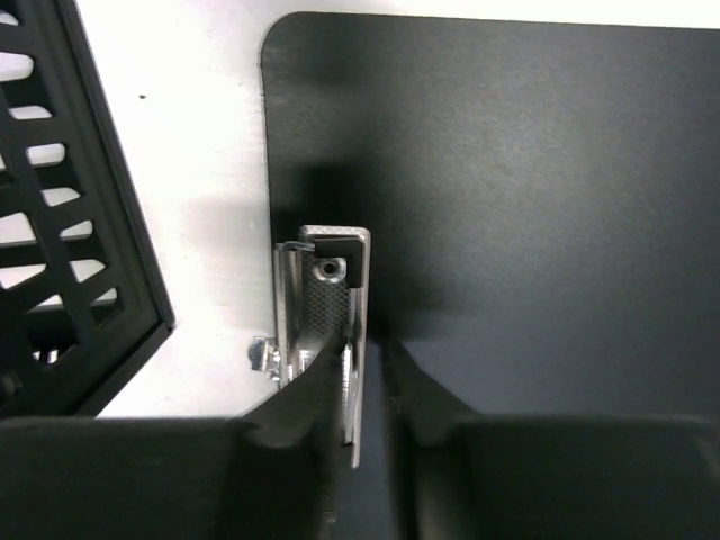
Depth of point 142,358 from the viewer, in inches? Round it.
The depth is 5 inches.
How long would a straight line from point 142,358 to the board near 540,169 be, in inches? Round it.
roughly 5 inches
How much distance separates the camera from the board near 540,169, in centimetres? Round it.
Its depth is about 13 centimetres.
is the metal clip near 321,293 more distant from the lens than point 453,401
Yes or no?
Yes
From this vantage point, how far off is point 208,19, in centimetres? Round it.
Roughly 12 centimetres.
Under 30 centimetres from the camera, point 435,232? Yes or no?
Yes
